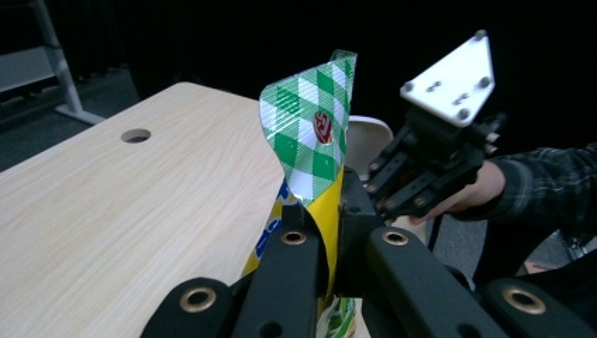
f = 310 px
What distance is pixel [241, 137] from the camera at (metres)? Answer in JSON.
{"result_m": 0.590}
Which of these two is further from the camera: pixel [459, 257], pixel [570, 162]? Answer in JSON.
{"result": "pixel [459, 257]"}
Find the distance between pixel [570, 162] and pixel [470, 157]. Report lengths in metres. Answer in JSON.
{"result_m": 0.237}
